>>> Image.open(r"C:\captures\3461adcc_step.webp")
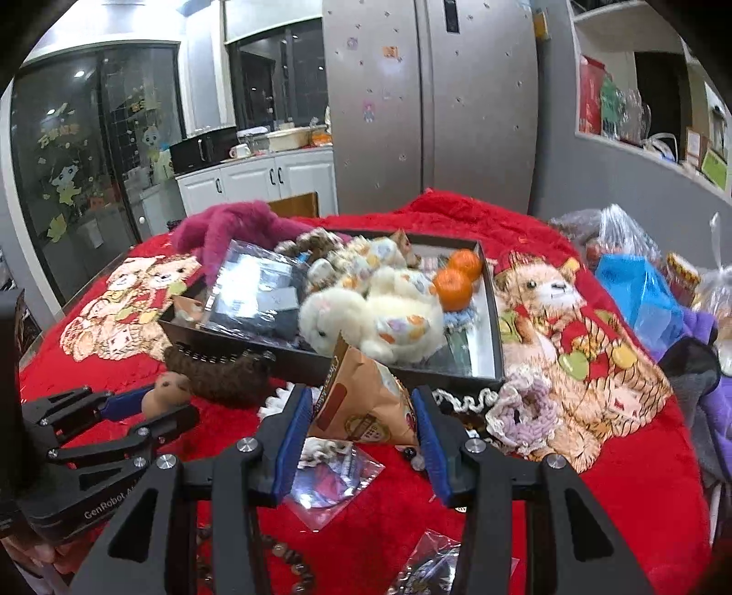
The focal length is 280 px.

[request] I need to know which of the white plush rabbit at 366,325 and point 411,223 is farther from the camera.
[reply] point 411,223
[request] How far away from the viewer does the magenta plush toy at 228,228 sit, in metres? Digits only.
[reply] 0.223
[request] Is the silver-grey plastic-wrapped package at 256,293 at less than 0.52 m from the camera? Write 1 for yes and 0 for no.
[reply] 1
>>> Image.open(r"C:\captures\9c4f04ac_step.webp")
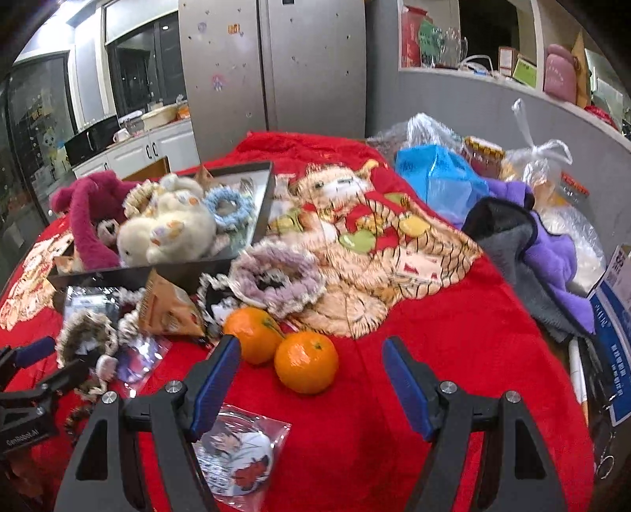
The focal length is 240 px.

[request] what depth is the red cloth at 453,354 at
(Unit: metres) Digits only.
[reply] 0.143
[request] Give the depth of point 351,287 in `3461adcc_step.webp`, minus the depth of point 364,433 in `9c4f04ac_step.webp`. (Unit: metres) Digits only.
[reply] 0.107
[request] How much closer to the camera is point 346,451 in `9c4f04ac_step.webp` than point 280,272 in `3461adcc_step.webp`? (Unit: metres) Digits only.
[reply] 0.116
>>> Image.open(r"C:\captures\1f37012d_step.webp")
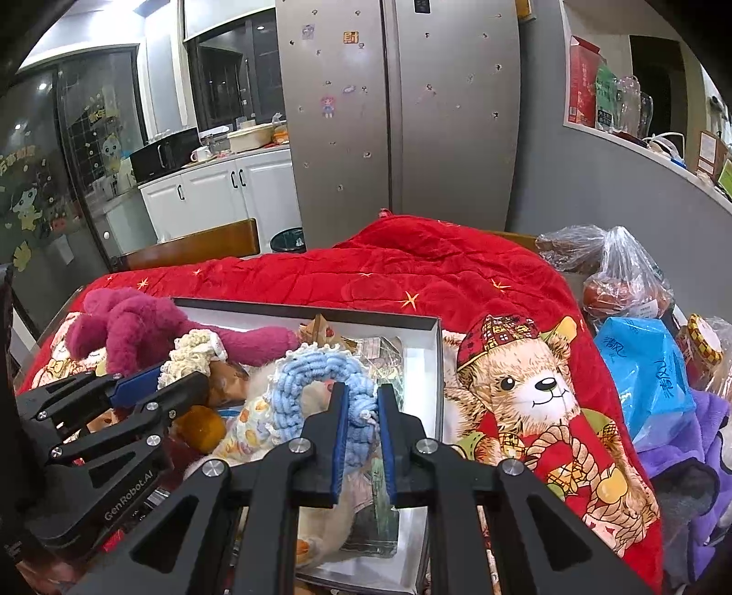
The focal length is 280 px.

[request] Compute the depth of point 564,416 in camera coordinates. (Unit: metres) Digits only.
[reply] 0.166
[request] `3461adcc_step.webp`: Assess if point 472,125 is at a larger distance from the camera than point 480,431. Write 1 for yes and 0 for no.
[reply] 1
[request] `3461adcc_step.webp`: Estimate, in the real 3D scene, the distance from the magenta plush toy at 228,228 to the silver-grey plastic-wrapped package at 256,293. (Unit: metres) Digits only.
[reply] 0.072
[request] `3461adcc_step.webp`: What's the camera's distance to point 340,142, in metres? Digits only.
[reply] 1.035
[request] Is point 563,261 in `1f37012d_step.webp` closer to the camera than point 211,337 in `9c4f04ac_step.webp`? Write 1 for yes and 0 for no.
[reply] 0
